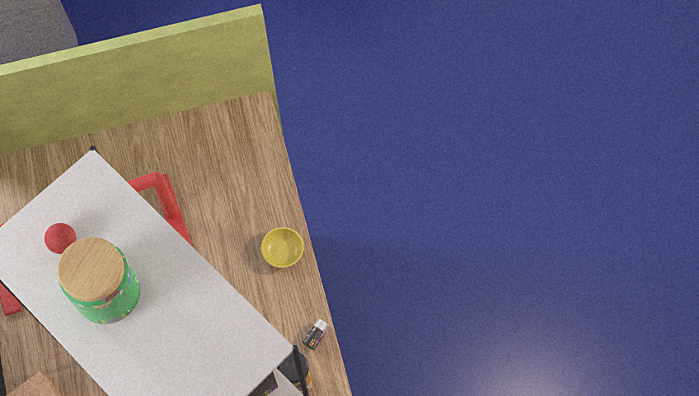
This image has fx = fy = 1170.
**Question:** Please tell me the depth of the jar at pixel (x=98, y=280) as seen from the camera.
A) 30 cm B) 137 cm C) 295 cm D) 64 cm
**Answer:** B

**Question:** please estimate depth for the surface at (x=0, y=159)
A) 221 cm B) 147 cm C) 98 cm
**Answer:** A

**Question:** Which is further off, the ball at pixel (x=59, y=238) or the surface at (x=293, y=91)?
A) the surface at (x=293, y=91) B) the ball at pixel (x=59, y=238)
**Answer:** A

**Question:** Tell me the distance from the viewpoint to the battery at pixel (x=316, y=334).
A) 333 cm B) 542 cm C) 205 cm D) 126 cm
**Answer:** C

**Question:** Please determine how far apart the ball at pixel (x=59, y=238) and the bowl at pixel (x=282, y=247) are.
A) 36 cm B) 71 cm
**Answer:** B

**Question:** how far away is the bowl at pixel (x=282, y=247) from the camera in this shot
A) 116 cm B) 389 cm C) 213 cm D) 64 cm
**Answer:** C

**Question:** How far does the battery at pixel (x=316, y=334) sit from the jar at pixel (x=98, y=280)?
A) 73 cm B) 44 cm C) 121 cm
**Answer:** A

